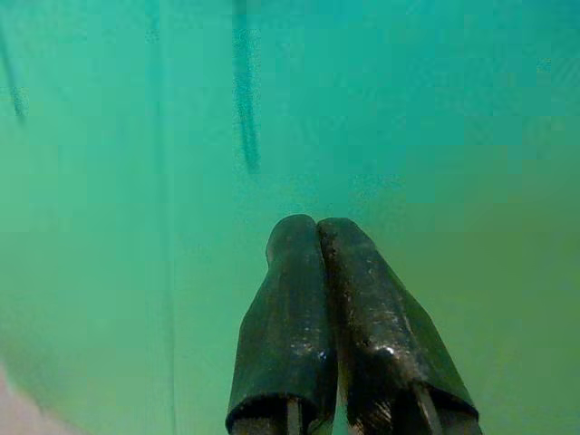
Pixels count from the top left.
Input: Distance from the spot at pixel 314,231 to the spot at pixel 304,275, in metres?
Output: Close to 0.027 m.
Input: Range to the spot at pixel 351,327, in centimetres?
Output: Approximately 6.1 cm.
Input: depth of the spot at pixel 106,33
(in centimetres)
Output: Roughly 12.2 cm.
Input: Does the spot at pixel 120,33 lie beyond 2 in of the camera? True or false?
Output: True
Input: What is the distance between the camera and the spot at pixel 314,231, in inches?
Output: I'd say 3.7 in.
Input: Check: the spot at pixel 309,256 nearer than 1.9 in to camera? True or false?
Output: False
